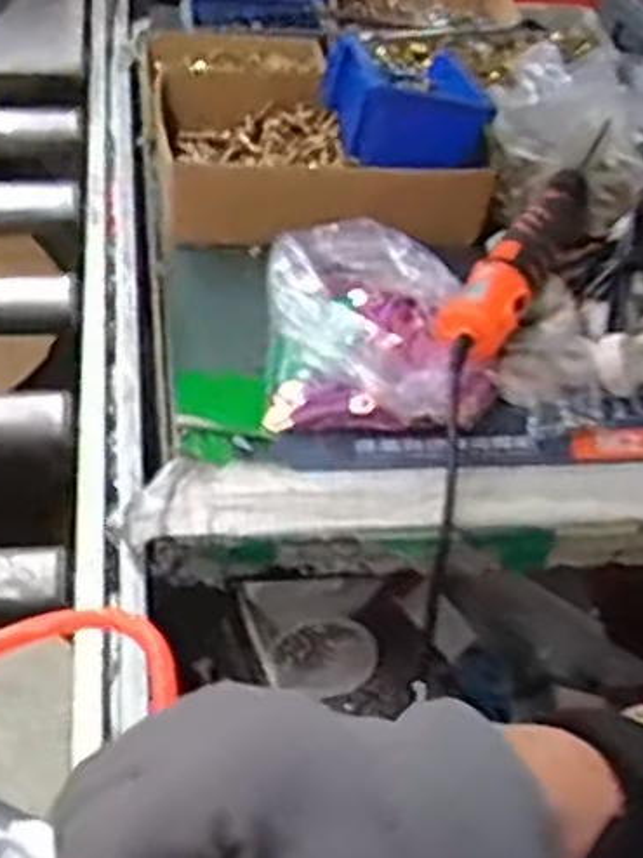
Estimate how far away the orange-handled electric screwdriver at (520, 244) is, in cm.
80.6
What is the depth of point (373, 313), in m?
0.738
